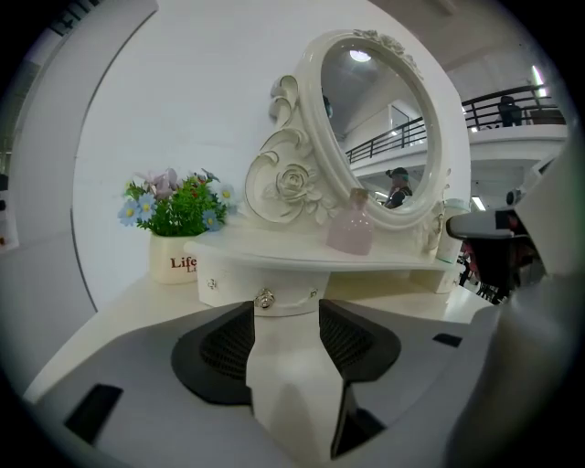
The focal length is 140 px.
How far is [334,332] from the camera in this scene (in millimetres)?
73

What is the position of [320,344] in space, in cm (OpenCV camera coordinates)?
(3.4, 13.0, 13.5)

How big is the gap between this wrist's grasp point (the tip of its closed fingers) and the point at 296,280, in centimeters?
4.8

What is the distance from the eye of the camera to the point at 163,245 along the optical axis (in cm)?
15.6

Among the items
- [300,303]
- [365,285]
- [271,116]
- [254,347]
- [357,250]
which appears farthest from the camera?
[365,285]

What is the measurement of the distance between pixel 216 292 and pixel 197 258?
47 mm

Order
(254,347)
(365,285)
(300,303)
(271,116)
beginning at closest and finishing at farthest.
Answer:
(254,347) → (300,303) → (271,116) → (365,285)

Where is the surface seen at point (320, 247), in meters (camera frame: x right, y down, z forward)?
(0.045, 0.021, 0.210)

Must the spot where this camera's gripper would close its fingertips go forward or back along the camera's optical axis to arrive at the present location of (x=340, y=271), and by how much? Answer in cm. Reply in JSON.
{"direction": "forward", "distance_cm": 4.7}

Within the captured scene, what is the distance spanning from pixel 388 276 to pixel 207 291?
0.43 meters

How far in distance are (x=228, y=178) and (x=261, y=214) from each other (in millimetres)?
104

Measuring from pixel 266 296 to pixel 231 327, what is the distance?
89 mm

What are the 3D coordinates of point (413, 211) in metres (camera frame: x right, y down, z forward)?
(0.338, -0.061, 0.305)

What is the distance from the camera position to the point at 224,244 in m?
0.14

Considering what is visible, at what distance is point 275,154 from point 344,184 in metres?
0.14

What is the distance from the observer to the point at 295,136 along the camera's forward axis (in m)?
0.22

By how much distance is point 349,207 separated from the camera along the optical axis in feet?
0.70

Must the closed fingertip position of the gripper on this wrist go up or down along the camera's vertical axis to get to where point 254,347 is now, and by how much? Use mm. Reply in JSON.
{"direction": "down", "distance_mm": 67}

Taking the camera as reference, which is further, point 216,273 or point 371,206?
point 371,206

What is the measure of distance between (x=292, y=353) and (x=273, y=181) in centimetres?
24.8

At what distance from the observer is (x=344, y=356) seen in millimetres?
62

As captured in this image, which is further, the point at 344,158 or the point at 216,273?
the point at 344,158

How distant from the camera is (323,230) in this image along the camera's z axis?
275 mm

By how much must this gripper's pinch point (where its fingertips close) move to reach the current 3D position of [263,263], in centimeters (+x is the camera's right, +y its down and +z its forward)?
(-3.4, -2.4, 2.0)

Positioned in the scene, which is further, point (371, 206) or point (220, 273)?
point (371, 206)

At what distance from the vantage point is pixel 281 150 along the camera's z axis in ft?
0.75

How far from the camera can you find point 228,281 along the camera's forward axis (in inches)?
5.59
